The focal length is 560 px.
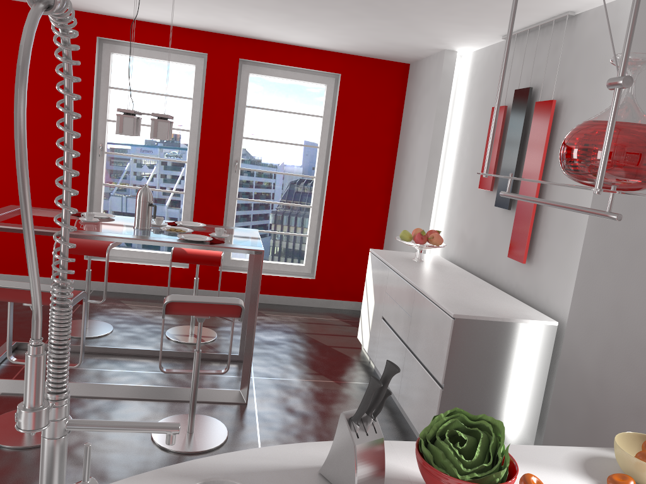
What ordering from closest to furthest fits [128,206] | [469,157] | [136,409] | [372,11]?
1. [136,409]
2. [372,11]
3. [469,157]
4. [128,206]

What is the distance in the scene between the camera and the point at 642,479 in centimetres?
143

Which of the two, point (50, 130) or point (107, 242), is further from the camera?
point (50, 130)

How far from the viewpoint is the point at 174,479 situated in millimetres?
1236

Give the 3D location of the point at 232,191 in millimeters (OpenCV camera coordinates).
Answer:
(-920, -510, 5685)

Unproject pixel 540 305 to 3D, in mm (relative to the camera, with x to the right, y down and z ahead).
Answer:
(1302, 380, 3351)

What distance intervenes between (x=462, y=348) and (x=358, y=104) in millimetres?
3314

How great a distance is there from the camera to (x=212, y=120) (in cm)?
543

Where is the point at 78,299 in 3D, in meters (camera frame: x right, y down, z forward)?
(-1.27, 0.30, 2.91)

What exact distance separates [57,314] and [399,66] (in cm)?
523

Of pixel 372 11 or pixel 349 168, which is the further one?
pixel 349 168

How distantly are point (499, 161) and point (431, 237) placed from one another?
29.3 inches

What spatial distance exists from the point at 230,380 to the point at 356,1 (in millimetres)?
2659

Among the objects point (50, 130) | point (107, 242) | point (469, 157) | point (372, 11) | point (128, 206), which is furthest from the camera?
point (128, 206)

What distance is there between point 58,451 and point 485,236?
362 centimetres

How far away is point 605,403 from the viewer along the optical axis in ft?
7.97

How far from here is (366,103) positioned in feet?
18.5

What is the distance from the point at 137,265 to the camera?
556cm

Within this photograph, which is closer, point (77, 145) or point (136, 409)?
point (136, 409)

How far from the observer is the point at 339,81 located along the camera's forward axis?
5604mm

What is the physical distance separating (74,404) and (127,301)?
211 cm

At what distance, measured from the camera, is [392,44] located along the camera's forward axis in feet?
15.7

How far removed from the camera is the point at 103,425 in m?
0.94
